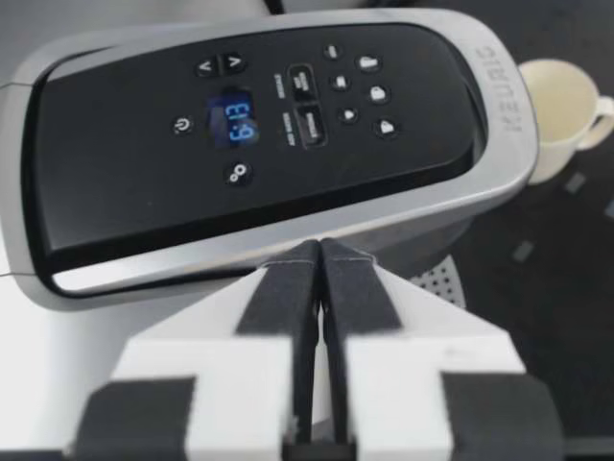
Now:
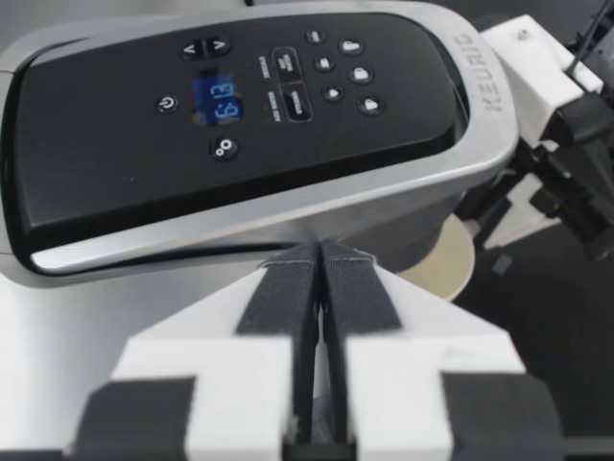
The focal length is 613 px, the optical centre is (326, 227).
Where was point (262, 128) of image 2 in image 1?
[276, 152]
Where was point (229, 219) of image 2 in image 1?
[243, 245]
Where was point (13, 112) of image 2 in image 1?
[34, 128]
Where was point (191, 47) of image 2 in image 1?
[207, 64]
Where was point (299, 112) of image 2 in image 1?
[314, 136]
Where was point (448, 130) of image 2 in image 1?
[466, 152]
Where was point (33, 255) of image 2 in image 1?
[54, 277]
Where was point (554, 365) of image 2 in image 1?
[571, 353]
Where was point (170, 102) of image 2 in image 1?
[185, 123]
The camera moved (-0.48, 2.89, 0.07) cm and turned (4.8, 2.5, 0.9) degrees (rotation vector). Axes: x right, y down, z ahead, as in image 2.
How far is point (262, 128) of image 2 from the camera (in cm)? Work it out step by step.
Same point in image 1: (276, 152)
Lens distortion: small
Corrected for the turn = (276, 152) rotated by (-4.8, -2.5, -0.9) degrees = (249, 204)
Shift in y = 204 - 128 = 76 px
Pixels from centre = 204 - 227 = -23 px
Depth = (focal length · move down - pixels from centre · move ahead) / shift = (613 · 2.89 - (-23) · 0.07) / 76 = (1771.57 - (-1.61)) / 76 = 1773.18 / 76 = 23.3 cm
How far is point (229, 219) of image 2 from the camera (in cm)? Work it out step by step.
Same point in image 1: (243, 245)
Lens distortion: small
Corrected for the turn = (243, 245) rotated by (-4.8, -2.5, -0.9) degrees = (216, 298)
Shift in y = 298 - 219 = 79 px
Pixels from centre = 298 - 227 = 71 px
Depth = (focal length · move down - pixels from centre · move ahead) / shift = (613 · 2.89 - 71 · 0.07) / 79 = (1771.57 - 4.97) / 79 = 1766.6 / 79 = 22.4 cm
